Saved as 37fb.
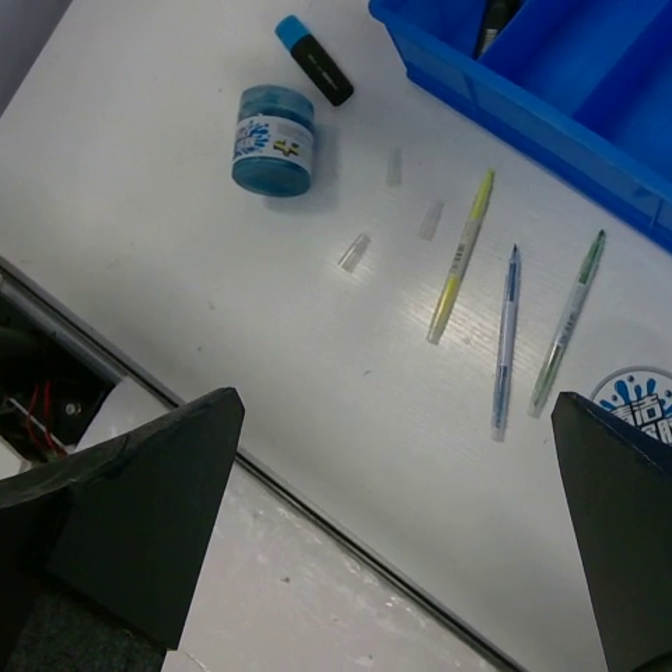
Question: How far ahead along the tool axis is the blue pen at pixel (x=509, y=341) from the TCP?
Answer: About 0.175 m.

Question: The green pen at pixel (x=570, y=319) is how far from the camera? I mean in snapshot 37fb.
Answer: About 0.394 m.

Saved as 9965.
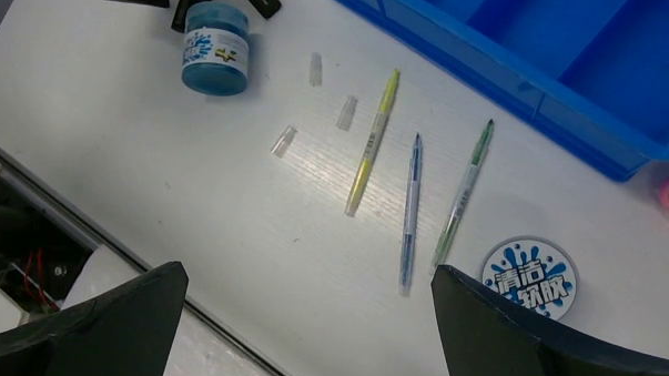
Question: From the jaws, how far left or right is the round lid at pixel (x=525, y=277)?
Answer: Right by 0.141 m.

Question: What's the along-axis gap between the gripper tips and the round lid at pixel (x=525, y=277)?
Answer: About 0.076 m.

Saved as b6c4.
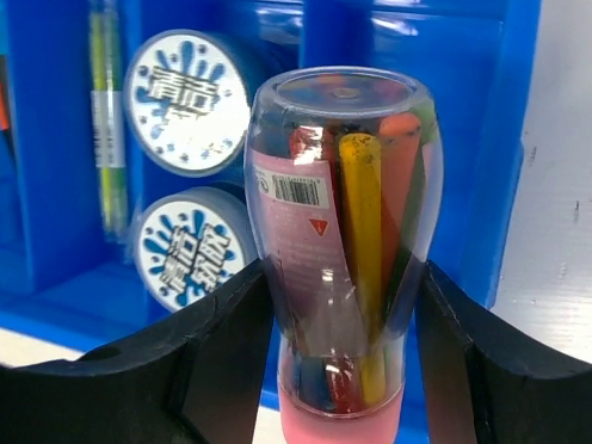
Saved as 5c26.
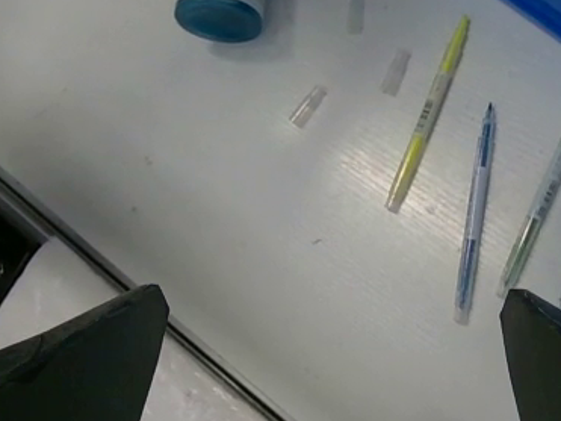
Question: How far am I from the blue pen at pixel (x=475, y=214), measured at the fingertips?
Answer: About 0.252 m.

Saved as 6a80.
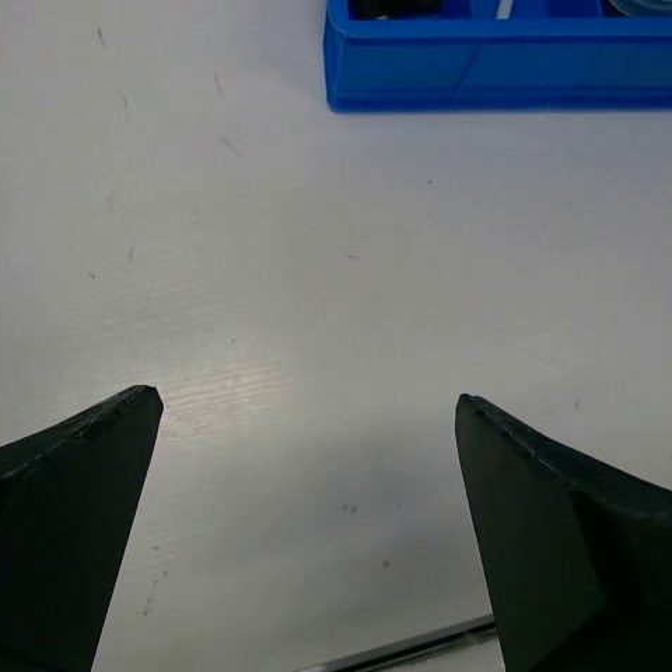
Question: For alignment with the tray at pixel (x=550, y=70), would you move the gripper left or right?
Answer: Right.

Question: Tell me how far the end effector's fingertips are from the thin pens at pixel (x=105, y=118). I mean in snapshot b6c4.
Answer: About 0.221 m.

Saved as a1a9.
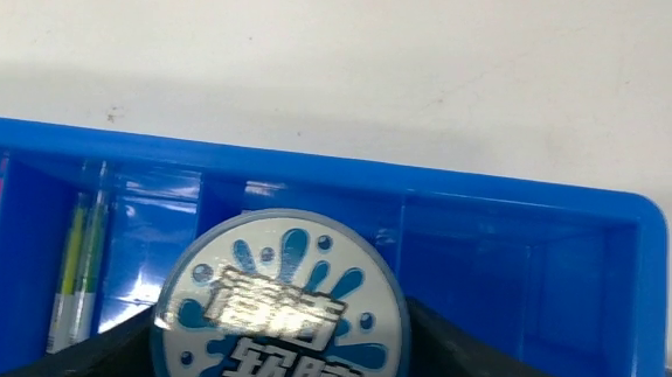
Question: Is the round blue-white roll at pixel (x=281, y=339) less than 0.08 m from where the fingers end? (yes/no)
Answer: Yes.

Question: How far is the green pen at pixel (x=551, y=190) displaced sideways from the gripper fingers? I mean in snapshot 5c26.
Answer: Right by 0.128 m.

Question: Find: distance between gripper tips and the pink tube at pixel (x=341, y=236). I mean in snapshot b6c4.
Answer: About 0.042 m.

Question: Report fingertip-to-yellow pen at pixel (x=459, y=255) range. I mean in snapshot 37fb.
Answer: About 0.290 m.

